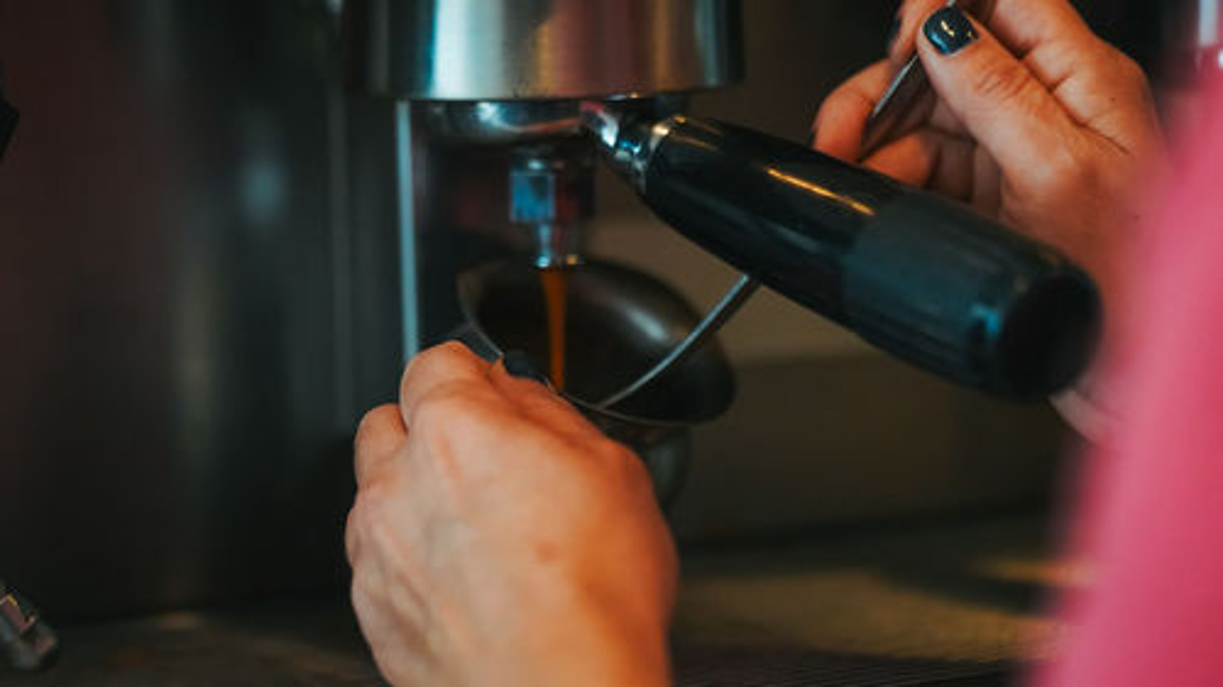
Operator: How far back from the lens is point <1092, 69>? Roughly is fine.
Robot: 60 cm.
Operator: What distance separates the metal cup from the camera? Roughly is fine.
Robot: 63 cm.
Operator: how far the black portafilter handle at pixel <867, 253> from the metal cup at pixel <607, 353>
Roughly is fine.
Robot: 16 cm.
Operator: Find the distance between the coffee stream at pixel <556, 321> and point <722, 209>. Roughly is fine.
Robot: 12 cm.
Operator: depth of the coffee stream
Roughly is fine.
Robot: 62 cm.
Operator: What is the depth value of the black portafilter handle? Roughly is fine.
Robot: 48 cm.
